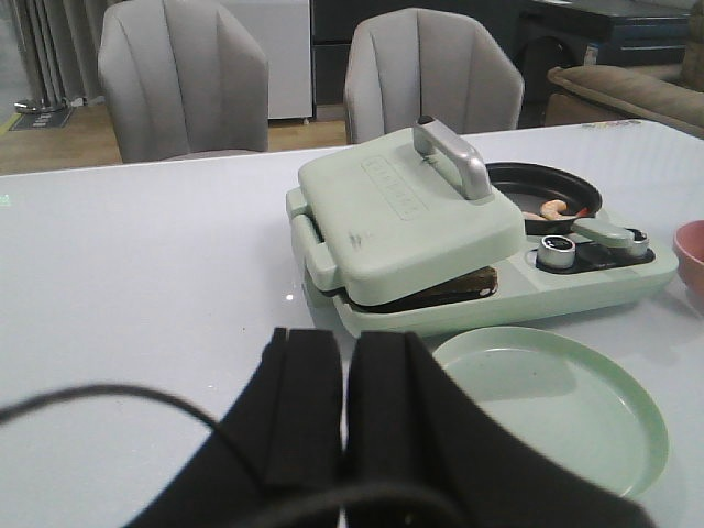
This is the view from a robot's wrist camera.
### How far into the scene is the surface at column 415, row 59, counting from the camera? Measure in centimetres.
The estimated depth of the surface at column 415, row 59 from the camera is 145.1cm.

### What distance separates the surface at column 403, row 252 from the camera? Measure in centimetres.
The camera is separated from the surface at column 403, row 252 by 44.6cm.

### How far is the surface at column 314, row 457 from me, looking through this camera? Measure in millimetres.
The depth of the surface at column 314, row 457 is 76mm.

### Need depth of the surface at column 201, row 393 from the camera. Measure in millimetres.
The surface at column 201, row 393 is at a depth of 455mm.

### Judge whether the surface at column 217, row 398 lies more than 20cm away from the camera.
Yep.

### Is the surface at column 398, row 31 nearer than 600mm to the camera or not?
Nope.

